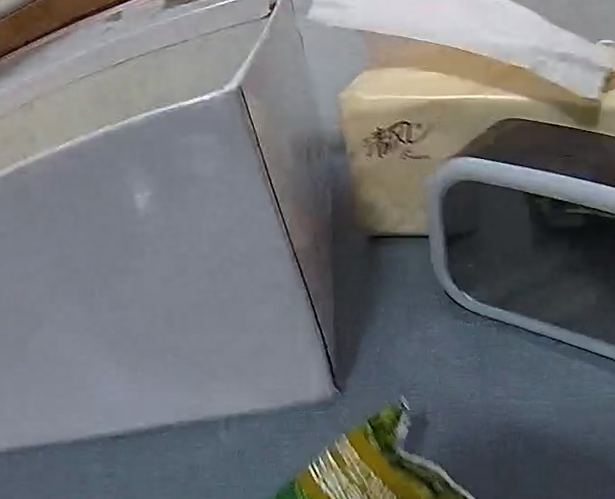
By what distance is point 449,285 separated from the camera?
221 millimetres

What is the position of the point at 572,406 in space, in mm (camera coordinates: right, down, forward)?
(91, 51, 172)

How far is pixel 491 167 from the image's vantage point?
7.14 inches

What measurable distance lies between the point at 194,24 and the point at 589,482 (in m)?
0.308

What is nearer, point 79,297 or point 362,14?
point 79,297

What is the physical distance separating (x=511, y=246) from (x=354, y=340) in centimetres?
7.4

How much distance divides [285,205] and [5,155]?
0.288 metres

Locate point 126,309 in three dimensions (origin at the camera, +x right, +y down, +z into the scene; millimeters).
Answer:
(-58, 17, 173)

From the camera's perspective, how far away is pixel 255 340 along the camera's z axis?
18.2 cm

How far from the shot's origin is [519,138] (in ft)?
0.640

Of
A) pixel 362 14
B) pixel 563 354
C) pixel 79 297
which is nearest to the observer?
pixel 79 297

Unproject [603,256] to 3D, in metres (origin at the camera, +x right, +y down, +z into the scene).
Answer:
(0.096, -0.002, 0.167)

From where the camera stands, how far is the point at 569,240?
6.82 inches

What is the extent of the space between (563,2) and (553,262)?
27.0 centimetres

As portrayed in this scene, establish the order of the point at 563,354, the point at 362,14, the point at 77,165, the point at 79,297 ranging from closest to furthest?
the point at 77,165
the point at 79,297
the point at 563,354
the point at 362,14

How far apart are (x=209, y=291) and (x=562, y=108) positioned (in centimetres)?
15.2

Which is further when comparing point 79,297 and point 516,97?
point 516,97

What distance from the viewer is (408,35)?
215 millimetres

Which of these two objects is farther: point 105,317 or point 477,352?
point 477,352

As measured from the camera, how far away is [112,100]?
1.106 ft

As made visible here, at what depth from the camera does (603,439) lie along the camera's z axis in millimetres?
158

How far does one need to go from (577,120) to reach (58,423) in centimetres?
24.3

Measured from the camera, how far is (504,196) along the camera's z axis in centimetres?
18.2
